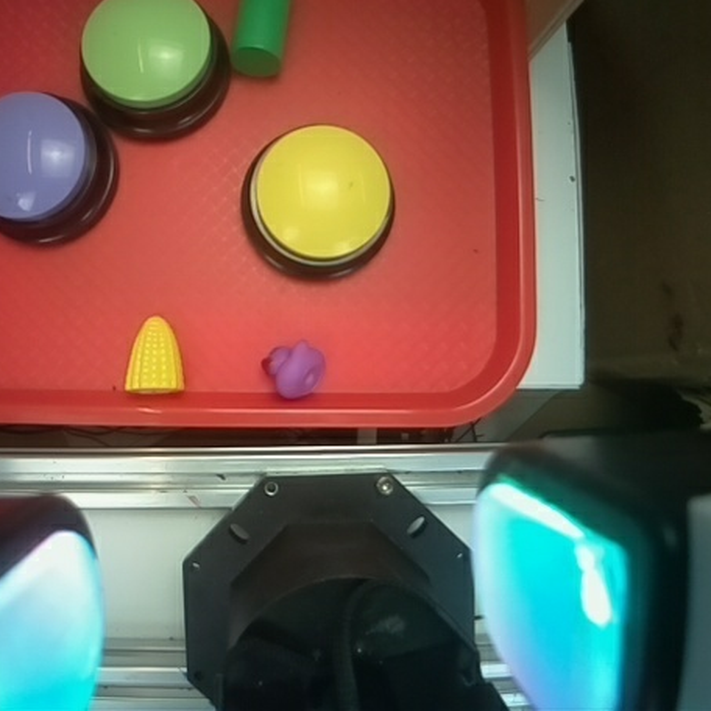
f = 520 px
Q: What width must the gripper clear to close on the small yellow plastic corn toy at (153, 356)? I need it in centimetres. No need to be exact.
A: 3 cm.
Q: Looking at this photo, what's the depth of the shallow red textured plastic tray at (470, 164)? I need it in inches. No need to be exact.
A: 12 in.
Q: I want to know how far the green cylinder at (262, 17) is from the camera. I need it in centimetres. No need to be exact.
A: 28 cm.
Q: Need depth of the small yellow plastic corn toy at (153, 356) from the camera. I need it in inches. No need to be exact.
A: 11 in.
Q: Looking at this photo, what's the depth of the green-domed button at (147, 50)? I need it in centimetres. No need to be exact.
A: 27 cm.
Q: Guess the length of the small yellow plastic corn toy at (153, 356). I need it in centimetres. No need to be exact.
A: 4 cm.
